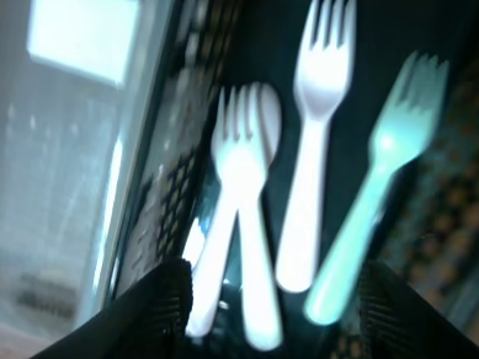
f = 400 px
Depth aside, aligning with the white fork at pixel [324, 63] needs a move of 23mm to the right and 28mm up.
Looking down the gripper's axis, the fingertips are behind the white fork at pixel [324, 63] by 114mm.
